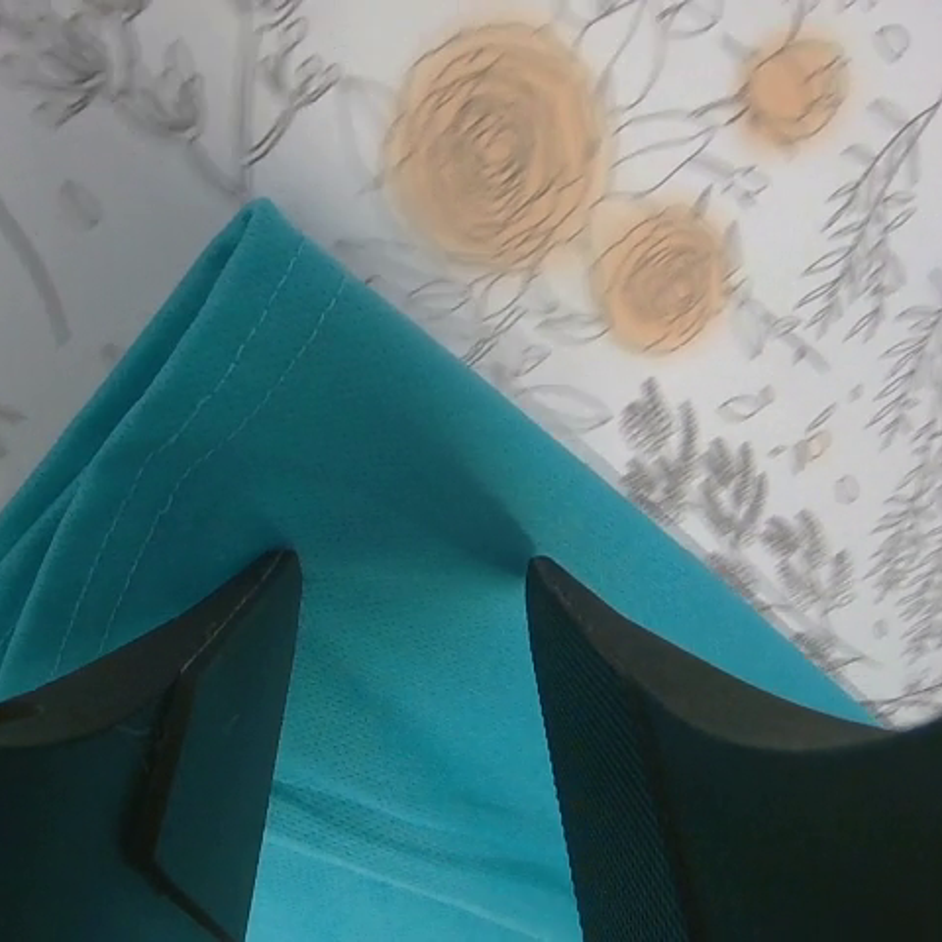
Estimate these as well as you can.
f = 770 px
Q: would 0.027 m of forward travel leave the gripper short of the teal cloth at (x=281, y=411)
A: No
